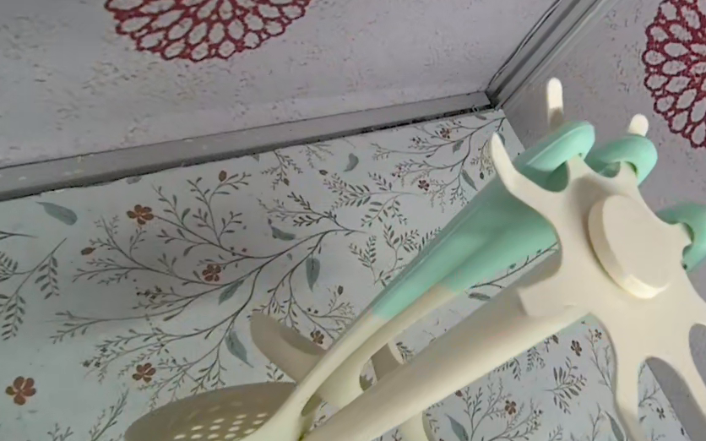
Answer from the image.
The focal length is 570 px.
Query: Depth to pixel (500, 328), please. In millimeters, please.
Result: roughly 174 millimeters
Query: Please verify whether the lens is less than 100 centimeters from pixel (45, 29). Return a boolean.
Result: true
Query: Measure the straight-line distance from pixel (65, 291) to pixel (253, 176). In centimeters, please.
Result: roughly 17.7 centimeters
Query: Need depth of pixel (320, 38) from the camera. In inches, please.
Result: roughly 21.6 inches
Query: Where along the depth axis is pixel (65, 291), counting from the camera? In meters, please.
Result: roughly 0.489 meters
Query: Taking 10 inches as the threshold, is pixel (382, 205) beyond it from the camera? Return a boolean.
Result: true
